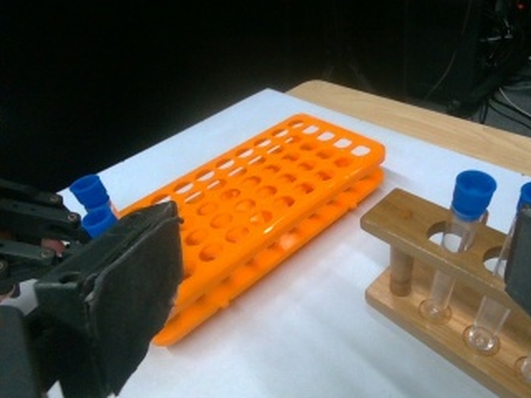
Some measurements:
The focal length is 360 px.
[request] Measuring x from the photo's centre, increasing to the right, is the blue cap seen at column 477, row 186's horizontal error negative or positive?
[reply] Positive
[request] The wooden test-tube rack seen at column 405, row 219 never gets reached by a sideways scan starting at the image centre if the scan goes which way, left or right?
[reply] Left
